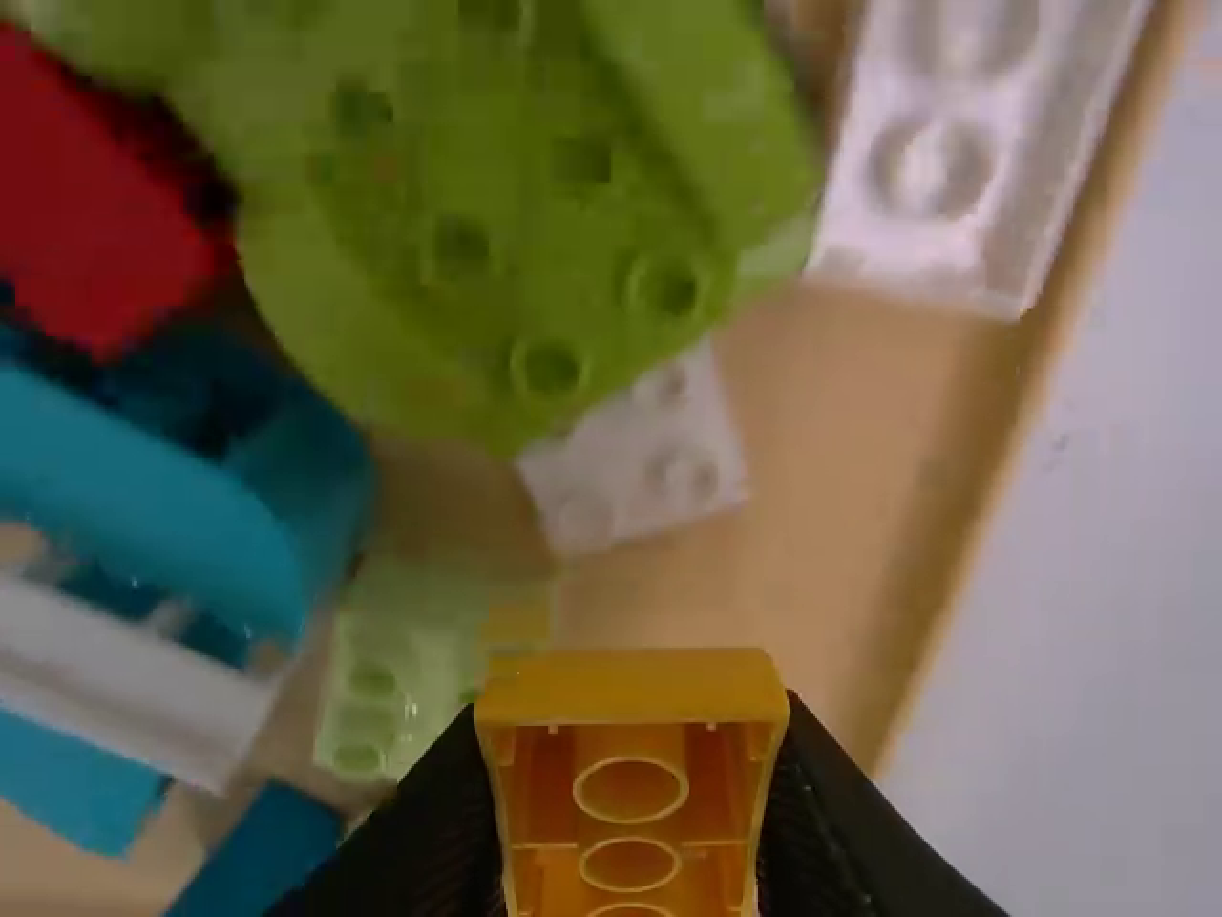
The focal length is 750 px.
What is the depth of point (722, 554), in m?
0.13
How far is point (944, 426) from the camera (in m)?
0.12
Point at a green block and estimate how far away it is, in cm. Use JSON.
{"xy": [510, 199], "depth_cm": 8.0}
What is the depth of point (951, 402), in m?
0.12
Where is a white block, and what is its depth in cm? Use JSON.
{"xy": [652, 463], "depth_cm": 11.3}
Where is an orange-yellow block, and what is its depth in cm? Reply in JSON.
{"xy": [631, 759], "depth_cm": 7.8}
